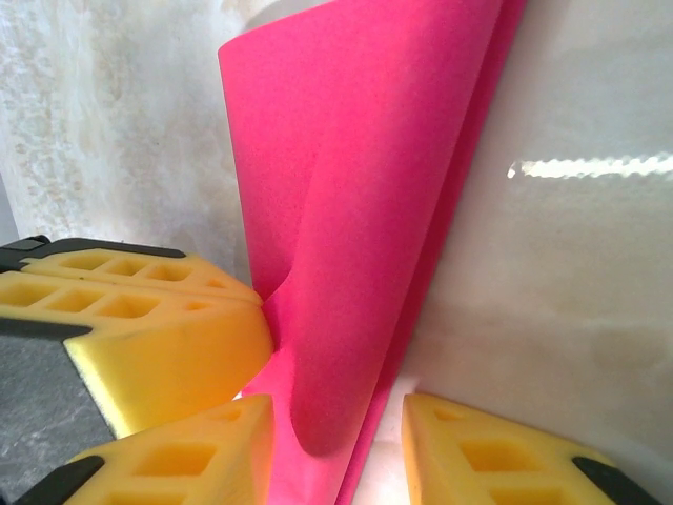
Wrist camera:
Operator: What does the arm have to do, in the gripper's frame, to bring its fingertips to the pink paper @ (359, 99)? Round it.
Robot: 0 cm right, 7 cm up and 1 cm forward
